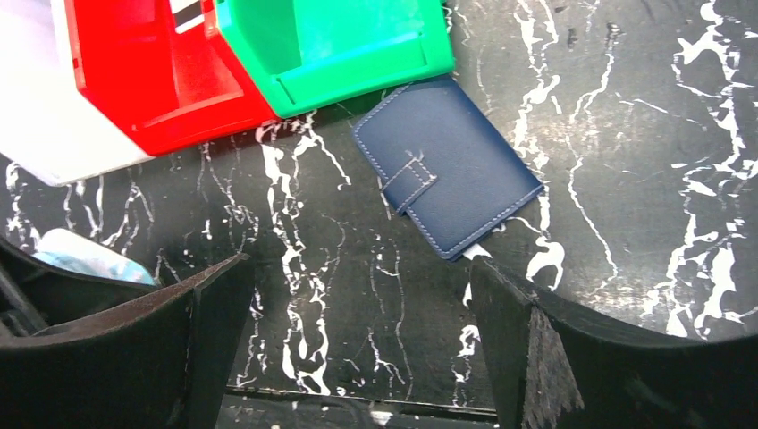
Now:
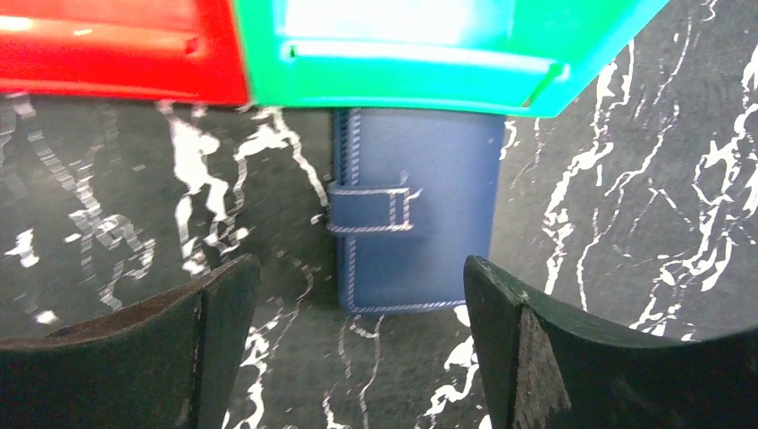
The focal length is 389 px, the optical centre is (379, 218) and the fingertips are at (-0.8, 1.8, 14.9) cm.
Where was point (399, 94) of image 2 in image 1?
[345, 85]
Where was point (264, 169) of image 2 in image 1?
[308, 161]
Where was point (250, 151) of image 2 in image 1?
[299, 152]
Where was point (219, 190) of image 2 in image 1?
[286, 179]
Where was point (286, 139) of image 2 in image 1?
[316, 141]
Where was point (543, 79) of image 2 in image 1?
[418, 42]
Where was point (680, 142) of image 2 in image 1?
[636, 52]
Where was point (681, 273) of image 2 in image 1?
[720, 179]
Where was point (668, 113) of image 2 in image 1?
[606, 34]
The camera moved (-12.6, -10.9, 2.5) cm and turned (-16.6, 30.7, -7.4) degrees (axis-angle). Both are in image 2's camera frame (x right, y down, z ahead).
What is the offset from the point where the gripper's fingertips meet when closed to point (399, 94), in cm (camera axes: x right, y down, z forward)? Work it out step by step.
Same point in image 1: (345, 85)
Lens distortion: small
Without the rotation = (345, 85) rotated by (16.6, -30.7, 7.4) degrees = (103, -138)
Shift in x = 103 - 399 = -296 px
Pixels from centre = 103 - 379 = -276 px
Depth = (focal length * move right - pixels from centre * move ahead) / shift = (389 * (-12.6) - (-276) * 2.5) / (-296) = (-4901.4 - (-690)) / (-296) = -4211.4 / (-296) = 14.2 cm
Right of the camera = (x - centre x) * depth / focal length = (399 - 379) * 14.2 / 389 = 0.7 cm
Down from the camera = (y - centre y) * depth / focal length = (94 - 218) * 14.2 / 389 = -4.5 cm
Offset = (right, down, depth) - fingertips = (0.7, -4.5, 14.2) - (-0.8, 1.8, 14.9) = (1.5, -6.3, -0.7) cm
Between the fingers? no
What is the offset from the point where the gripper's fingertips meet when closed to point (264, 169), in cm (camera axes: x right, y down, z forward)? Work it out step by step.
Same point in image 1: (308, 161)
Lens distortion: small
Without the rotation = (308, 161) rotated by (16.6, -30.7, 7.4) degrees = (35, -37)
Shift in x = 35 - 264 = -229 px
Pixels from centre = 35 - 379 = -344 px
Depth = (focal length * move right - pixels from centre * move ahead) / shift = (389 * (-12.6) - (-344) * 2.5) / (-229) = (-4901.4 - (-860)) / (-229) = -4041.4 / (-229) = 17.6 cm
Right of the camera = (x - centre x) * depth / focal length = (264 - 379) * 17.6 / 389 = -5.2 cm
Down from the camera = (y - centre y) * depth / focal length = (169 - 218) * 17.6 / 389 = -2.2 cm
Offset = (right, down, depth) - fingertips = (-5.2, -2.2, 17.6) - (-0.8, 1.8, 14.9) = (-4.4, -4.0, 2.7) cm
Between the fingers? no
